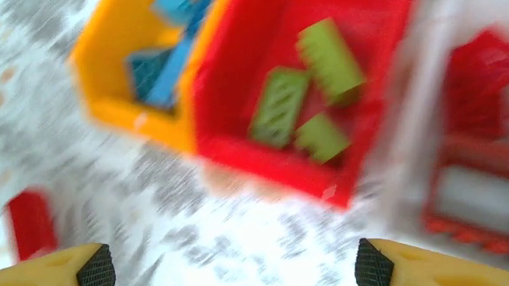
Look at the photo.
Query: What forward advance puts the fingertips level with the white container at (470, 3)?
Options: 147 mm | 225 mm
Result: 147 mm
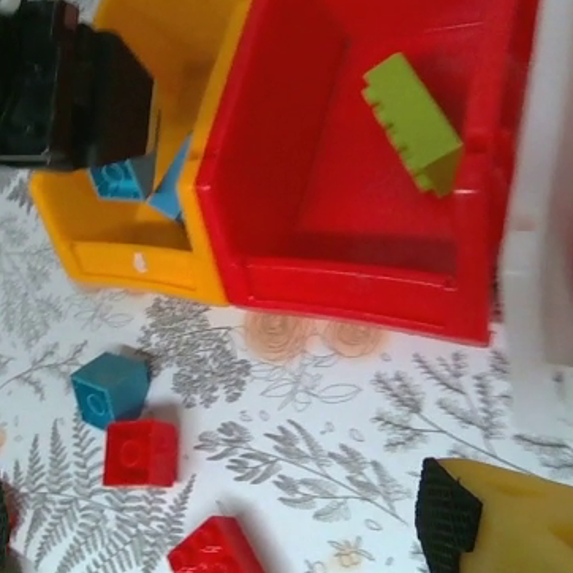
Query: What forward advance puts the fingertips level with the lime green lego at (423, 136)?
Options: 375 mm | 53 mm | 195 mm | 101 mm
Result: 195 mm
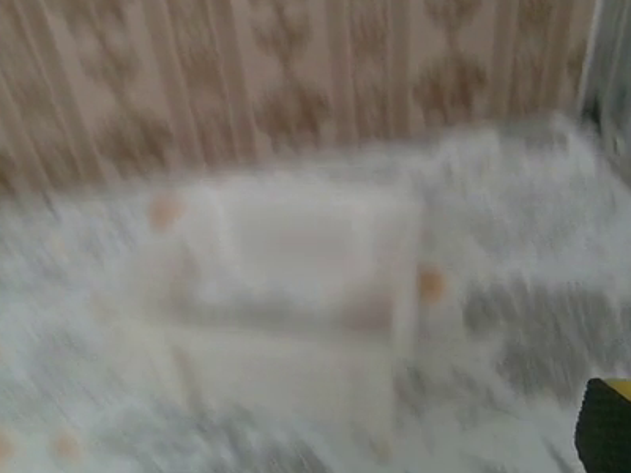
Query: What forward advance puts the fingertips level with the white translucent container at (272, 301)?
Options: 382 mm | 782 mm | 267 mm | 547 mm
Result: 267 mm
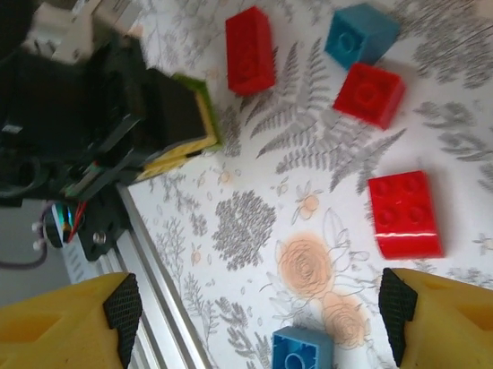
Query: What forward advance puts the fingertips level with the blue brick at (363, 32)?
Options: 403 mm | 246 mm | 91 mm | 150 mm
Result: 150 mm
